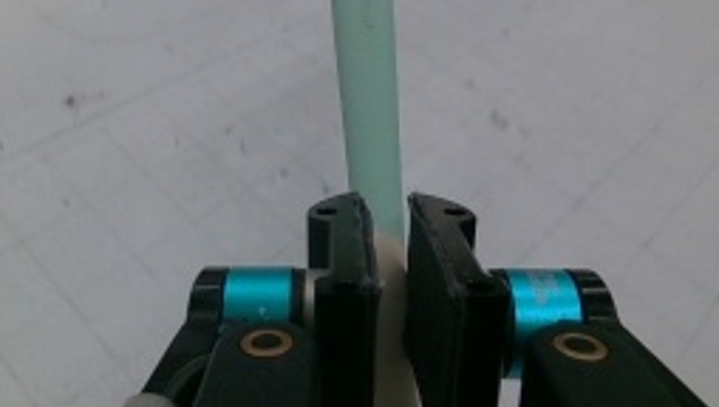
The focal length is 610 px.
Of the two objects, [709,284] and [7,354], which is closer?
[7,354]

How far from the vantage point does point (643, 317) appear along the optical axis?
0.572ft

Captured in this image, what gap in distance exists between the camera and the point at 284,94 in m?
0.212

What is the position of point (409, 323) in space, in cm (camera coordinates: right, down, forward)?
(0.8, 1.9, 9.9)

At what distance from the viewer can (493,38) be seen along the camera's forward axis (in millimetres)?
256

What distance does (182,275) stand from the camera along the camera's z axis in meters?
0.158

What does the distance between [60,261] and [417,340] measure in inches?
4.17

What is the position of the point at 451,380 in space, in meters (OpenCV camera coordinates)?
(0.012, 0.022, 0.078)

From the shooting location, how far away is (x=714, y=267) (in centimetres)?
19.2

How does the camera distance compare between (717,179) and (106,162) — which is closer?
(106,162)

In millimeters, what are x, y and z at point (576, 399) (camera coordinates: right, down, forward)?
(21, 20, 62)

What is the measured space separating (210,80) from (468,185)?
3.72 inches

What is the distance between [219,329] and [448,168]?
5.23 inches

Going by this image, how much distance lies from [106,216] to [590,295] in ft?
0.432

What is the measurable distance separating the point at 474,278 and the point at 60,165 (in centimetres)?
14.3

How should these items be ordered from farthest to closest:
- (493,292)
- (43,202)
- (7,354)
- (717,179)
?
(717,179) → (43,202) → (7,354) → (493,292)

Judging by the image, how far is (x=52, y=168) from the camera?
17.4 cm

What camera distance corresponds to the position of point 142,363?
14.1 cm

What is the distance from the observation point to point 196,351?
0.074 metres

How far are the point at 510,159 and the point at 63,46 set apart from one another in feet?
0.525

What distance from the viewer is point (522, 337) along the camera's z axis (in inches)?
3.08

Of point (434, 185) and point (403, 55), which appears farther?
point (403, 55)

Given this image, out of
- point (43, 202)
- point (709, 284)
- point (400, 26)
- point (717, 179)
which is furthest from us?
point (400, 26)
